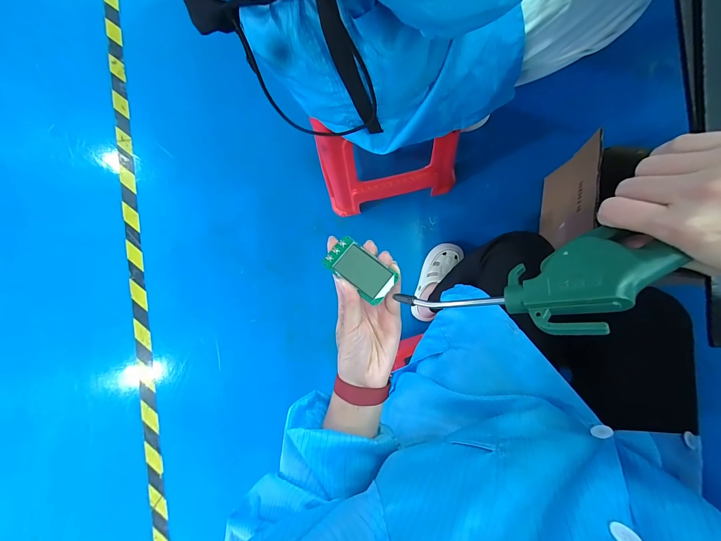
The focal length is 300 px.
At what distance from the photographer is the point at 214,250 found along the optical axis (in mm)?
1062

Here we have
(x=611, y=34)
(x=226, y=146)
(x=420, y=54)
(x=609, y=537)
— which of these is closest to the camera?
(x=609, y=537)

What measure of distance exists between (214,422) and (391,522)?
3.562 feet

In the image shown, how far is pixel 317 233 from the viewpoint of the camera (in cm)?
104.3

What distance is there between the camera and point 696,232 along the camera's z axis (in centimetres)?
15.2

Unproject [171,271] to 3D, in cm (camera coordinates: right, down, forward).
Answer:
(-67.5, 0.3, 108.1)

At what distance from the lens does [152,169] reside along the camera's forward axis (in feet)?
3.570

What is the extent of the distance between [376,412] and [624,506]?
208mm

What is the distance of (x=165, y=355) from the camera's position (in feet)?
3.478

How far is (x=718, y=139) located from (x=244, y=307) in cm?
108.3

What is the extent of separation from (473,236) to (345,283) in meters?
0.851

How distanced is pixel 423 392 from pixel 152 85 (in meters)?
1.400

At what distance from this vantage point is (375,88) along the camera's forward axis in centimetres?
40.4

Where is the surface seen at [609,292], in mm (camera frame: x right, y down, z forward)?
(148, 13, 180)

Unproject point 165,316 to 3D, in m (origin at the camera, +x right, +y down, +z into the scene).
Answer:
(-0.687, 0.162, 1.068)

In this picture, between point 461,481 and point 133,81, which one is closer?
point 461,481

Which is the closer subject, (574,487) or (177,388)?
(574,487)

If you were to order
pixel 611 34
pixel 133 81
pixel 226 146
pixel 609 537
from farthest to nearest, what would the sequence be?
pixel 133 81 → pixel 226 146 → pixel 611 34 → pixel 609 537

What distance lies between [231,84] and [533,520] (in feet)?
4.162

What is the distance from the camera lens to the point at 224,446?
1.063 m

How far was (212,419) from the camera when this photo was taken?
106.6 cm

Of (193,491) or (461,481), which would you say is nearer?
(461,481)

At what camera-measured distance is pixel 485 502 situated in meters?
0.210
